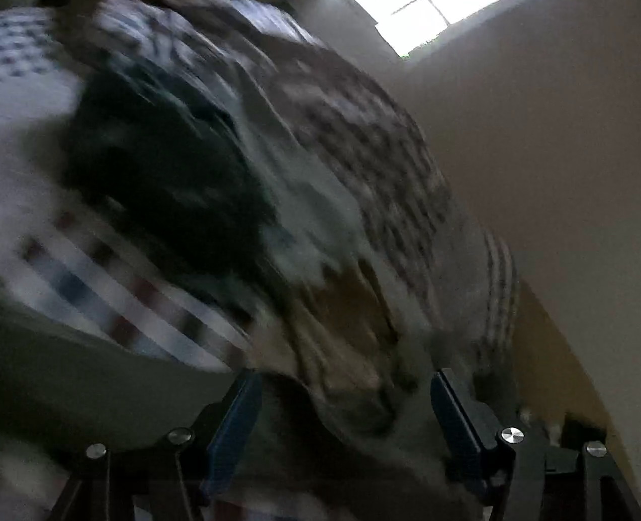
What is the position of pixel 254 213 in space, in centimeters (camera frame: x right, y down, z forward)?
(-7.0, -5.1, 32.2)

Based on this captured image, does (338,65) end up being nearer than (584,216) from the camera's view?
Yes

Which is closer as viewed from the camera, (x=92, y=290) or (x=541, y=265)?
(x=92, y=290)

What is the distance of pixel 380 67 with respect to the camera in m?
1.004

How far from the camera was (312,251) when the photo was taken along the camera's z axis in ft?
1.446

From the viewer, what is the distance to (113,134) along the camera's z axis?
0.703 ft

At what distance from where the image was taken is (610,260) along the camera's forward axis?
1020mm

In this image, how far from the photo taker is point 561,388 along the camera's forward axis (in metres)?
0.850

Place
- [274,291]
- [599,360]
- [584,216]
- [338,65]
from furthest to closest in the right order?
[584,216] → [599,360] → [338,65] → [274,291]

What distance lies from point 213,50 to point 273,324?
496 millimetres

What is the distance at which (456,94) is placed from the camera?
41.52 inches

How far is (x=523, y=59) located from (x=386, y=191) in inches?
40.19

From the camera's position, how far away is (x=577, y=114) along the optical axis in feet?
3.341

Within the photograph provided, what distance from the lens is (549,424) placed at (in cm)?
75.8

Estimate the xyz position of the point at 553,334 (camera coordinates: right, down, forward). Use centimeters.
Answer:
(99.5, 29.2, 101.7)

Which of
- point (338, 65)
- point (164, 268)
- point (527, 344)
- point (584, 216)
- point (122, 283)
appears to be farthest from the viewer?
point (584, 216)

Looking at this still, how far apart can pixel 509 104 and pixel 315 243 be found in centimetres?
122.7

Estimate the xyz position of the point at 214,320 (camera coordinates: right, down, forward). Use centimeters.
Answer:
(-9.8, 5.3, 26.9)

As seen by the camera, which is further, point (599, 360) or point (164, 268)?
point (599, 360)

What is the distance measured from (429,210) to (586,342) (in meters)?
0.912

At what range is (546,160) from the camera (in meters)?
1.163

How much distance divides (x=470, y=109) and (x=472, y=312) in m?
0.863

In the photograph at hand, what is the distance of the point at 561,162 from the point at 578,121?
0.852 feet
